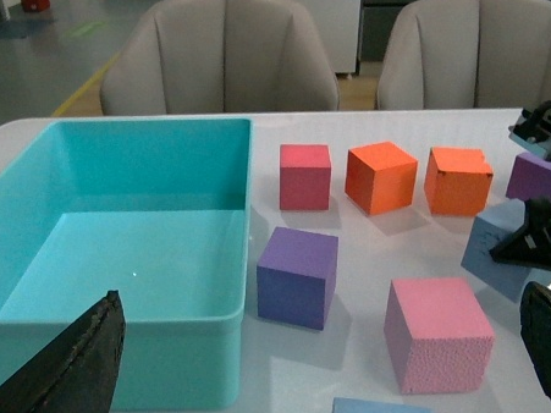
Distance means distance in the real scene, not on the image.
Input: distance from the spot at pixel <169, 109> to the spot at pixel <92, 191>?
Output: 49.7 cm
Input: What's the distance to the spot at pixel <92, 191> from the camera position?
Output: 60.4 cm
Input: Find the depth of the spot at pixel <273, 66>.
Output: 102.2 cm
